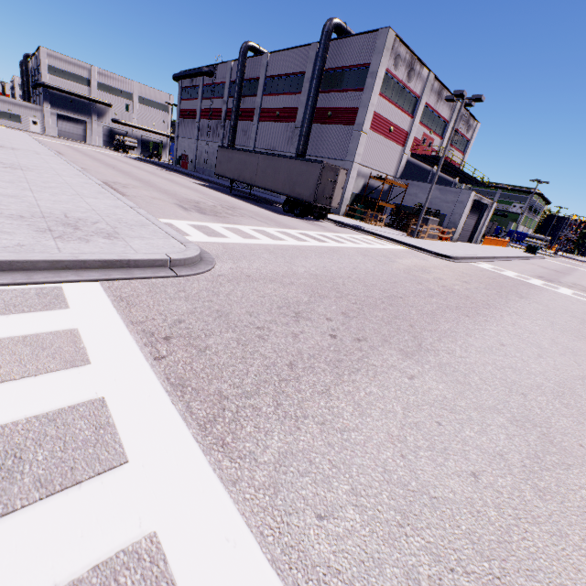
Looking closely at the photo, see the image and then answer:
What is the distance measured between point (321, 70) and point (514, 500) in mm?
32760

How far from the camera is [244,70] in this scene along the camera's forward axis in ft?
116

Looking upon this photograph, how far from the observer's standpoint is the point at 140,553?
71.3 inches

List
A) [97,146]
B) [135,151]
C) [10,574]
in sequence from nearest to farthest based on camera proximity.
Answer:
[10,574], [97,146], [135,151]

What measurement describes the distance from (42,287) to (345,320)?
16.8ft

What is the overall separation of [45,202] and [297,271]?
7294 millimetres

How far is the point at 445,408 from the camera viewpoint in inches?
152

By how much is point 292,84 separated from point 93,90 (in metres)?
55.5

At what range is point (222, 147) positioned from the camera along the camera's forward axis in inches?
1135

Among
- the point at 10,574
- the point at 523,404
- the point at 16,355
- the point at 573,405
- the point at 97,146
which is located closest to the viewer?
the point at 10,574

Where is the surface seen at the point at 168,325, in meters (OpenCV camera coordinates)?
(-1.81, 0.47, 4.27)

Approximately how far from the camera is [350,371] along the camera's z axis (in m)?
4.20

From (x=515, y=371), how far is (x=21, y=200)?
40.2 ft

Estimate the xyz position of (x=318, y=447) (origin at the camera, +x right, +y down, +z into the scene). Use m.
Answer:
(0.24, 1.50, 2.85)

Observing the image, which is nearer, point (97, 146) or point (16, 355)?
point (16, 355)

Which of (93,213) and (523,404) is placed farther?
(93,213)

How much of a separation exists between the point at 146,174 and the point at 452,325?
1137 inches

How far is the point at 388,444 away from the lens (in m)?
3.08

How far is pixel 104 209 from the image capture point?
9.07 m

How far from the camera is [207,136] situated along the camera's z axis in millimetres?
45250

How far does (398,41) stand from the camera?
81.1ft

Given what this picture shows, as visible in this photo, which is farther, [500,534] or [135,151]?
[135,151]

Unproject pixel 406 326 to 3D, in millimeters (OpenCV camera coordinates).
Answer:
(2447, 717, 6289)
